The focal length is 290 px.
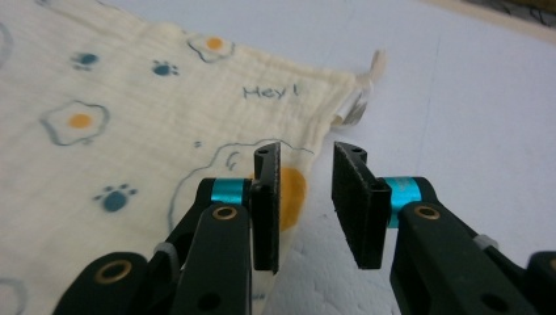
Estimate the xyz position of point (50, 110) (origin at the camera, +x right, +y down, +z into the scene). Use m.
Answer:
(-0.120, -0.025, 0.149)

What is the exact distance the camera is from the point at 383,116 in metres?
0.173

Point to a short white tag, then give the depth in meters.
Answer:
(357, 106), 0.166 meters

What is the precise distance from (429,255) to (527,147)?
16.9 cm

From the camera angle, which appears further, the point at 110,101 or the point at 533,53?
the point at 533,53

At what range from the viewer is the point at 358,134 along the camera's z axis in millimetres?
162

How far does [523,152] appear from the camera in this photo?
168 mm

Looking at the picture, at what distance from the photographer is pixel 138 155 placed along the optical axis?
0.459 ft

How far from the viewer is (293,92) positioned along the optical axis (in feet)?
0.575

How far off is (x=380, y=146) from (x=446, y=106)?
0.063 m

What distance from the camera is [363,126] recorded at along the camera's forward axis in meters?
0.166

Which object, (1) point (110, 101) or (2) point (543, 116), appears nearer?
(1) point (110, 101)

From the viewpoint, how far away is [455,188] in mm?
149

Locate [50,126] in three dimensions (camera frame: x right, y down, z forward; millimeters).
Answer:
(-115, -16, 144)

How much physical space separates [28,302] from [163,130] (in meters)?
0.087

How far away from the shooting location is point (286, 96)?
0.173 metres

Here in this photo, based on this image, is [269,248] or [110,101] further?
[110,101]

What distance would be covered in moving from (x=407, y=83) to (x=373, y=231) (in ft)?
0.493
